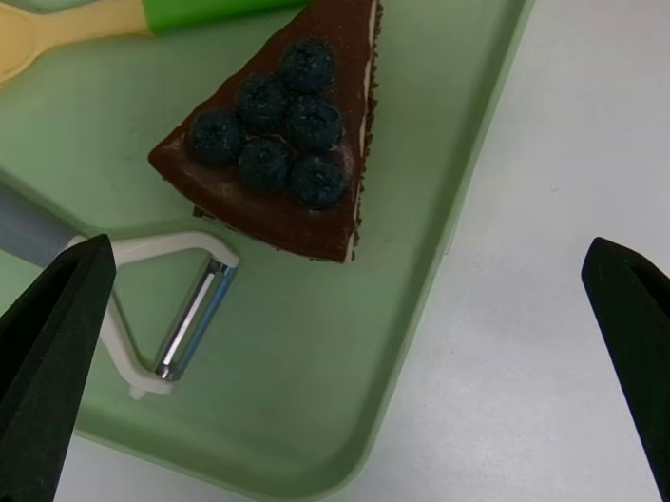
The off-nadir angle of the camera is 6 deg.
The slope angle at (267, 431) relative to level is 1 deg.
